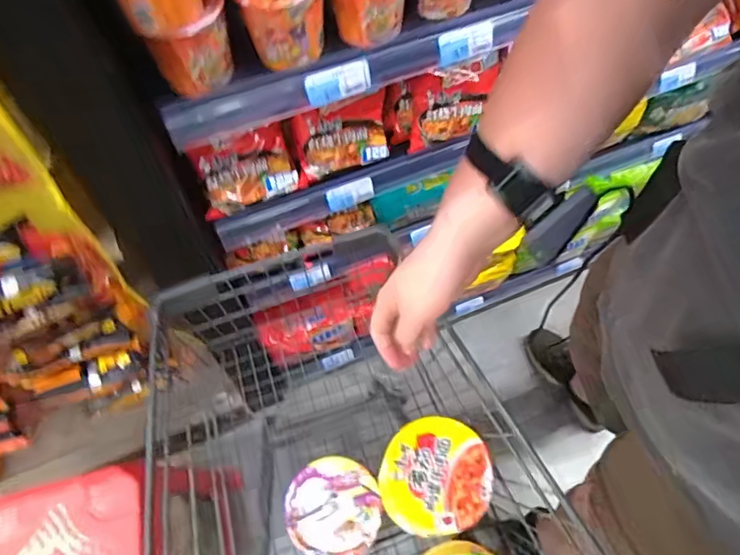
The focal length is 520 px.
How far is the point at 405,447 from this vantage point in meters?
0.653

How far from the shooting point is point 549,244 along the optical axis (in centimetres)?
42.2

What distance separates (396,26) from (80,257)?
462 millimetres

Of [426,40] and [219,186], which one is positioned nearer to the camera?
[426,40]

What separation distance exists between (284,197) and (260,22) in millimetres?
281

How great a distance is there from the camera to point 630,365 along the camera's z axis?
17.28 inches

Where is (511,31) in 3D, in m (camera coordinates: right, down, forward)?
(0.196, -0.341, 0.713)

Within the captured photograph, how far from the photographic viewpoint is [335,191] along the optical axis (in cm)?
84.3

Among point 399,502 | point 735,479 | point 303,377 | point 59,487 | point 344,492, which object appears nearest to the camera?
point 735,479

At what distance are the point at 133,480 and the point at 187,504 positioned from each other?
224 mm

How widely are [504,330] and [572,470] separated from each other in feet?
1.251

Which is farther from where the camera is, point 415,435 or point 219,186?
point 219,186

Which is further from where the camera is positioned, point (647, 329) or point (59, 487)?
point (59, 487)

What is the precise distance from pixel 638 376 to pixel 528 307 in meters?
1.025

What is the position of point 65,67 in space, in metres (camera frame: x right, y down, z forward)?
(-0.326, -0.225, 0.561)

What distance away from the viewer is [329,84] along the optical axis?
66.0cm

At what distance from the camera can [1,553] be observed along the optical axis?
80.2 centimetres

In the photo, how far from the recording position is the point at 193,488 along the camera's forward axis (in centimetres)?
102.4

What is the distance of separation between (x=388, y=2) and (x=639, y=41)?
342 mm

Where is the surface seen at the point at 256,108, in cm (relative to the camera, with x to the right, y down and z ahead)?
(-14.2, -21.3, 65.3)

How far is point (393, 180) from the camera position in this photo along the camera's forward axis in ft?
2.869

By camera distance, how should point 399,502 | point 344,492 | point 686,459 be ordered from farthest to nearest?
point 344,492 > point 399,502 > point 686,459

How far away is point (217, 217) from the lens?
2.613ft
